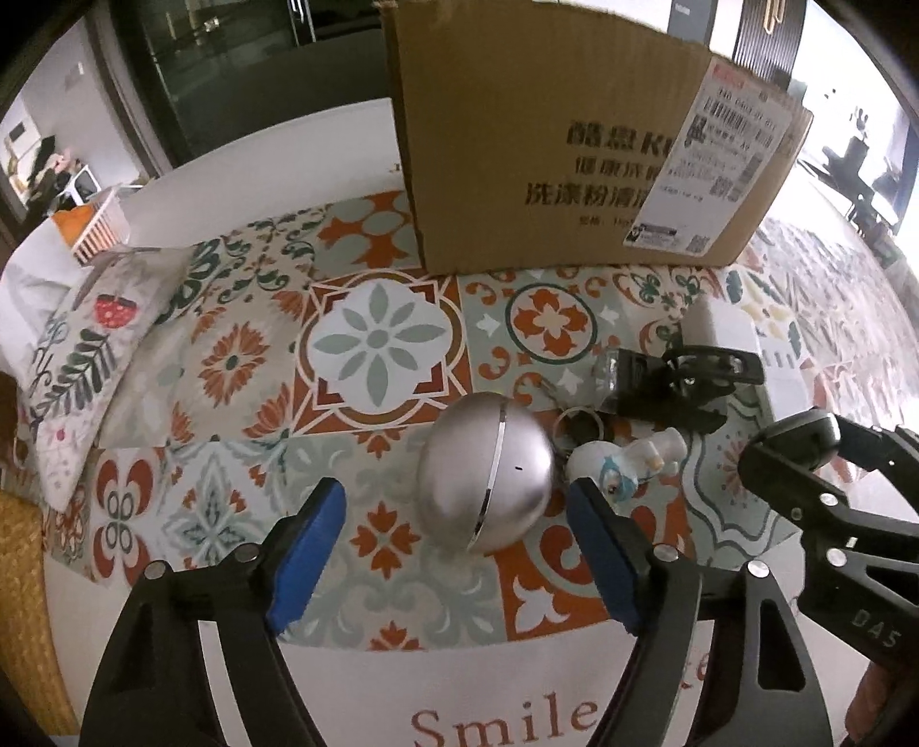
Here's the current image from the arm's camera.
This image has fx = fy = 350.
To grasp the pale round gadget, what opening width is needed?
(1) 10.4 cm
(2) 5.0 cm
(2) 5.0 cm
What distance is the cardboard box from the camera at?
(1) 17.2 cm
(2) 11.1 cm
(2) 11.1 cm
